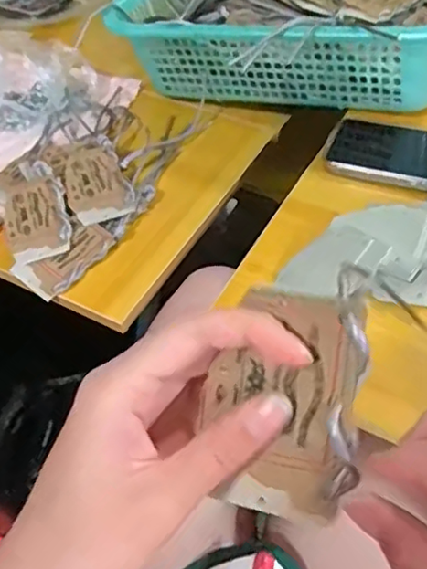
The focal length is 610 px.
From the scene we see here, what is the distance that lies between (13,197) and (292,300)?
0.44 metres

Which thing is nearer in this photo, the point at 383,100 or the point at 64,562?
the point at 64,562

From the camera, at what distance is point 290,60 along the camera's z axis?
61.0 cm

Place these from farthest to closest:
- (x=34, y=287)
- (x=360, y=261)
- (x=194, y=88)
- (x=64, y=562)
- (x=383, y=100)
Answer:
(x=194, y=88) > (x=383, y=100) > (x=34, y=287) > (x=360, y=261) > (x=64, y=562)

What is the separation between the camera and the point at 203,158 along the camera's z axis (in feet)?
2.15

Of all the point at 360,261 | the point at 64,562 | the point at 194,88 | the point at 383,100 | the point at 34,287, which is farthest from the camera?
the point at 194,88

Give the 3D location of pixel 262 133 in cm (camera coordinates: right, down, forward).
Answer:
(5.6, -16.9, 68.5)

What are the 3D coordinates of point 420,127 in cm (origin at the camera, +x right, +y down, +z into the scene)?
(21.0, -16.0, 61.3)

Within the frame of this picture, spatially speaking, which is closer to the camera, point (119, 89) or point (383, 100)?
point (383, 100)

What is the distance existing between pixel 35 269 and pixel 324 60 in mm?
339

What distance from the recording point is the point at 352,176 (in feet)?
1.88

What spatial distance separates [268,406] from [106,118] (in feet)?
1.81

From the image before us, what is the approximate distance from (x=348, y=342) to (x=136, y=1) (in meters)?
0.63

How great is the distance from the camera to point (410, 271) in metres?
0.46

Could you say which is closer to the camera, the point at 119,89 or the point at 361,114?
the point at 361,114

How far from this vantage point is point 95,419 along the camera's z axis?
0.668 feet

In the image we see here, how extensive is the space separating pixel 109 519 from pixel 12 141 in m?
0.58

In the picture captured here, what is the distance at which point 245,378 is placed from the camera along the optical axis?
218 millimetres

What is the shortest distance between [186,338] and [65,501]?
70 millimetres

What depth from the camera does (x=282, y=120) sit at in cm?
70.6

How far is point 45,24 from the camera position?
85.2 centimetres

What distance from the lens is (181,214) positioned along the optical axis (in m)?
0.61

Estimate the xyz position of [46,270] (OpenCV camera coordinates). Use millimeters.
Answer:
(-149, -12, 552)
